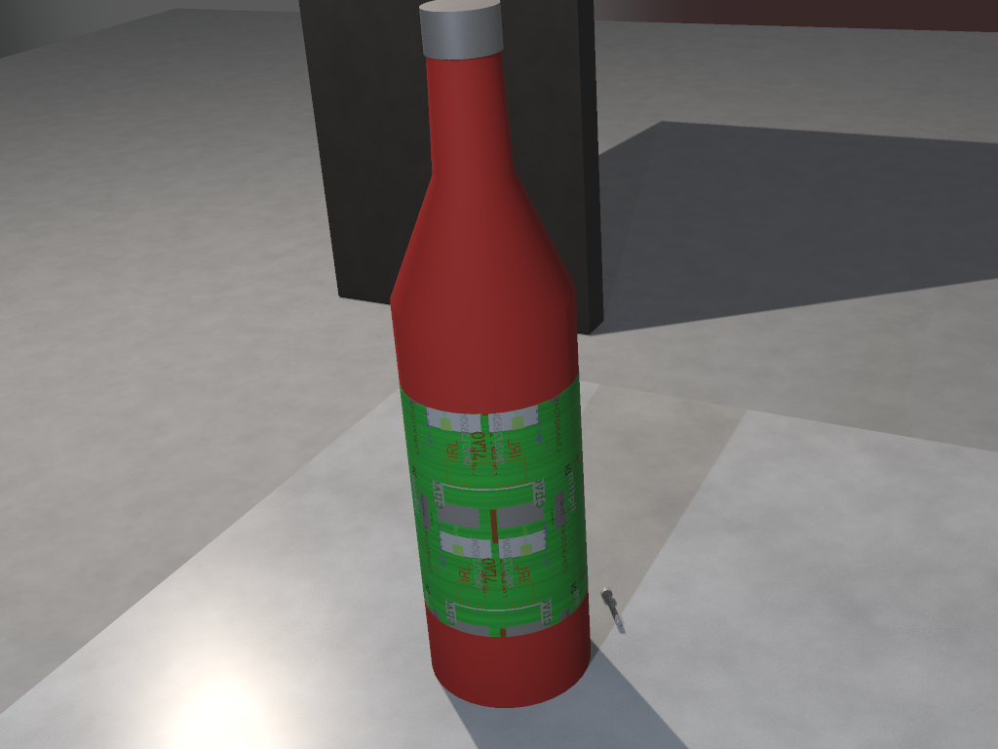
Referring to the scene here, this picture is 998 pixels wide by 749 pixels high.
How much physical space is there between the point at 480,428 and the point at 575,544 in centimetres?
8.1

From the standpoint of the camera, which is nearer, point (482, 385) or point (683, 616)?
point (482, 385)

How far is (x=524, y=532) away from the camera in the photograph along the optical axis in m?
0.51

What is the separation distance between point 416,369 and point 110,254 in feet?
8.55

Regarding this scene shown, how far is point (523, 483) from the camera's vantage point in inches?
19.84

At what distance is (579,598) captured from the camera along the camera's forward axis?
1.807 ft

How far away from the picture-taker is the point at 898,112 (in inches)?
139.95

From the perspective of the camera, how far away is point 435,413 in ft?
1.62

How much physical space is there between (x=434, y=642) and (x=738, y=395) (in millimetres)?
1579

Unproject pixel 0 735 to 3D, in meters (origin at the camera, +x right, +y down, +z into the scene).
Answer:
(-0.226, 0.164, 0.560)

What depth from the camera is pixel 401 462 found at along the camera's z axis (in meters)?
0.76

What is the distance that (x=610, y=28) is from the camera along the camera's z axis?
4.91 metres

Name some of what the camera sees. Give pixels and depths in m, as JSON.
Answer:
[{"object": "bolt", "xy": [607, 597], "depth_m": 0.616}]

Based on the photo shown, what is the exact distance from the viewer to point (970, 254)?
101.09 inches

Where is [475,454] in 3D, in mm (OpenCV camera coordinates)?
(-10, 32, 496)

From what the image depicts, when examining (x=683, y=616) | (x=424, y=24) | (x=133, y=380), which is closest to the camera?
(x=424, y=24)

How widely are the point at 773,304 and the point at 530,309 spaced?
200.1 centimetres

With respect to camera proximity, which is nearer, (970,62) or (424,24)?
(424,24)
